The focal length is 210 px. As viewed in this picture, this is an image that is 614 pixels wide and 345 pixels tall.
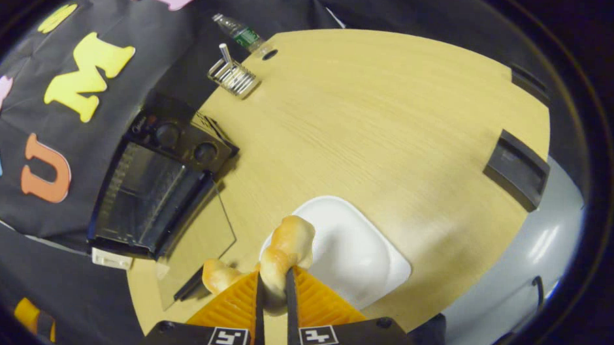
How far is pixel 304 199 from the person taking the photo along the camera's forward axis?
0.26 metres

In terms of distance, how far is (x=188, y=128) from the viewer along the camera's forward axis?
0.27 m

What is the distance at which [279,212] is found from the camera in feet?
0.89

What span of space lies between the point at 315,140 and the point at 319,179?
0.07m

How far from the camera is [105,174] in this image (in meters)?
0.22

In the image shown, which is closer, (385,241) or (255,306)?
(255,306)

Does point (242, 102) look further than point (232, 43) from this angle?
No

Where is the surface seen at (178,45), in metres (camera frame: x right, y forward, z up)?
(-0.429, 0.514, 0.550)

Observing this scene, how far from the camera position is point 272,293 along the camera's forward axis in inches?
4.25

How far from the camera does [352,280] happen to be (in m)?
0.18

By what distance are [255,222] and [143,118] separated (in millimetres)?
239

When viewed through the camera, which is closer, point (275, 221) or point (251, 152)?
point (275, 221)

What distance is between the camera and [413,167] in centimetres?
20.6

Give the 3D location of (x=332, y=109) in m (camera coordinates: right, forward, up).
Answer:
(0.040, 0.299, 0.107)

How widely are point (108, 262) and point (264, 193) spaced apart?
27.41 inches

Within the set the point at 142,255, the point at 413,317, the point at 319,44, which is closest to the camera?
the point at 413,317

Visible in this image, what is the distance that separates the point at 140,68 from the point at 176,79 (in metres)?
0.17

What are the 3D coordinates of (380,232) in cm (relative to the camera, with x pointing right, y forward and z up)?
(7.6, 19.4, -6.6)

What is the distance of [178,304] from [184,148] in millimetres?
361

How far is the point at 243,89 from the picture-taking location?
17.24 inches

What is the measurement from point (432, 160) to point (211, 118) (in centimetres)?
51.7

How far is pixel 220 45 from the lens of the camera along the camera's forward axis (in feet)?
1.03

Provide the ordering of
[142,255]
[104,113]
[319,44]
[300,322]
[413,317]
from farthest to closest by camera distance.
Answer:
[104,113]
[319,44]
[142,255]
[413,317]
[300,322]
